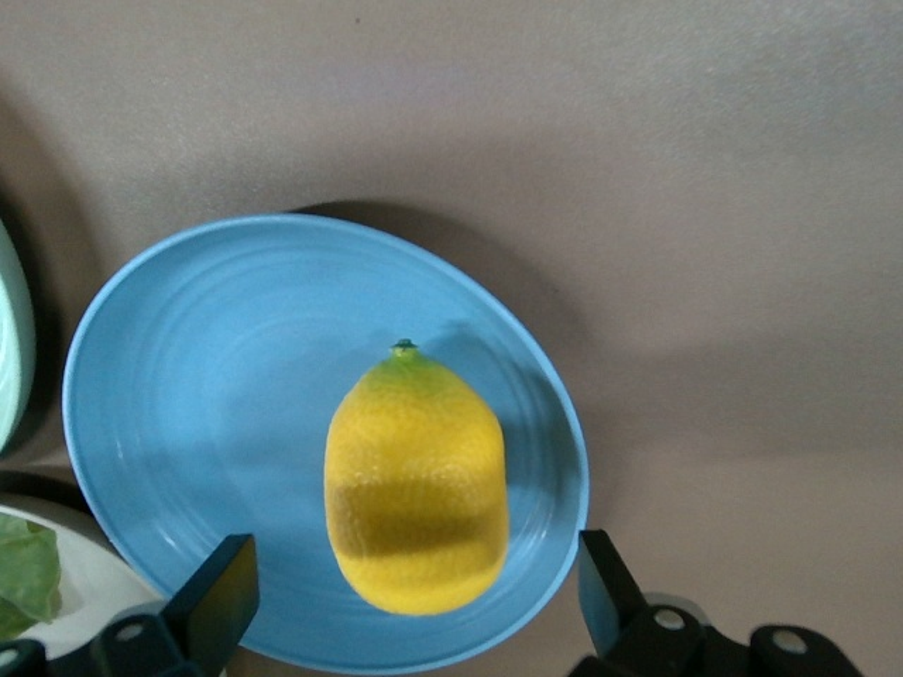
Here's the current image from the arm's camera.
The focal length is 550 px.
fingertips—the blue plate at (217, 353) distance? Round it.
0.11 m
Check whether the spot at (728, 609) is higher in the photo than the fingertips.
no
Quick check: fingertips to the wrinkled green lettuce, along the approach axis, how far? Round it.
0.10 m
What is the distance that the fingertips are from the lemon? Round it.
0.03 m
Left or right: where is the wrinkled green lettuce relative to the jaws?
left
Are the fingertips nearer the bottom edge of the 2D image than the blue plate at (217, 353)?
yes
